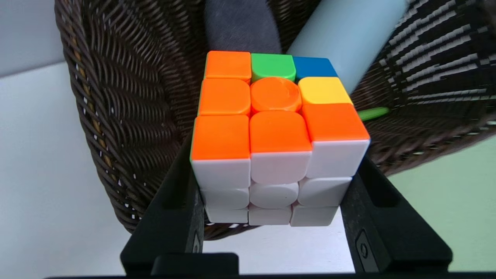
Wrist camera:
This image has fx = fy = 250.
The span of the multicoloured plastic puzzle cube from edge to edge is 2.2 inches.
